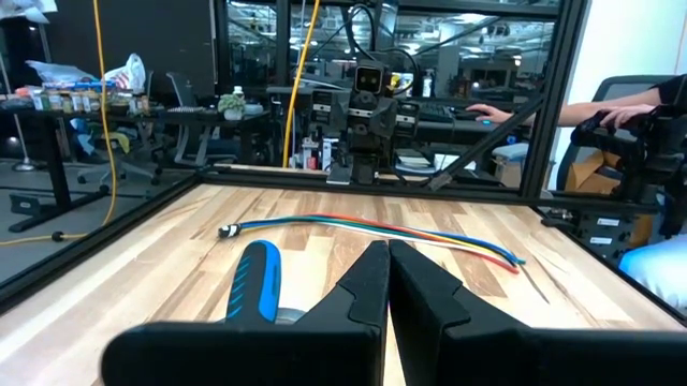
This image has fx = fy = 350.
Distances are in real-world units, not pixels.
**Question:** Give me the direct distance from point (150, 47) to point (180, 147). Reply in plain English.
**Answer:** Best guess: 1.13 meters.

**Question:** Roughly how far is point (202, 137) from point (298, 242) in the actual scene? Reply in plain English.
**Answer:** 2.79 meters

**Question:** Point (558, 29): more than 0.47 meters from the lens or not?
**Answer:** yes

